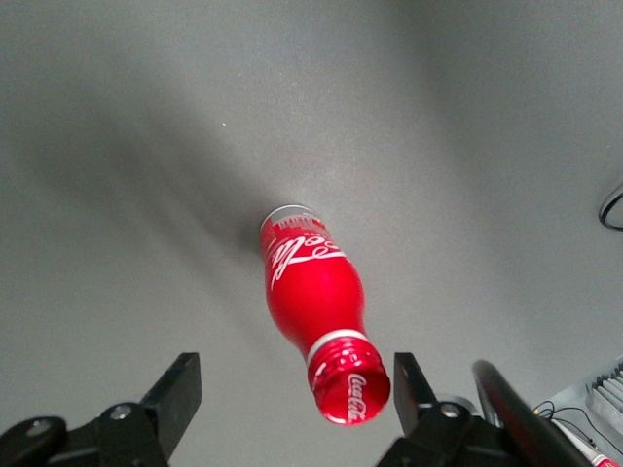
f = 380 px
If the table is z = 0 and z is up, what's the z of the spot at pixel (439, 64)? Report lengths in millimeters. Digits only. 0
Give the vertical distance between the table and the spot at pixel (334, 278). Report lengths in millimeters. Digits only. 120
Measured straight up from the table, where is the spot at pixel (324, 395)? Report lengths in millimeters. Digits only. 169
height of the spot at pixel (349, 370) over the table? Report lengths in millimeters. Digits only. 168
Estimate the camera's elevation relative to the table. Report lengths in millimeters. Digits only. 274
